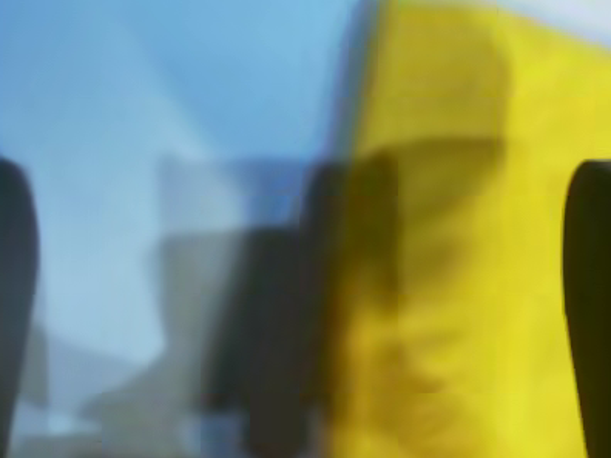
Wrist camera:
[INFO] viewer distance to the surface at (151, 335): 13.5 cm
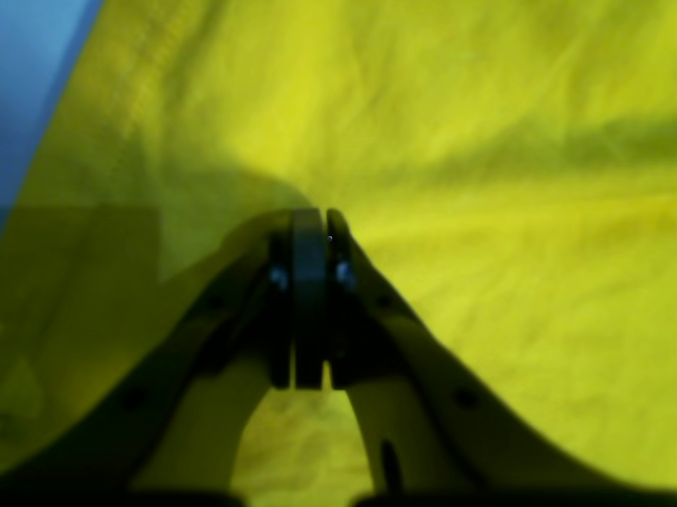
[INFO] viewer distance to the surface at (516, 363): 14.7 cm
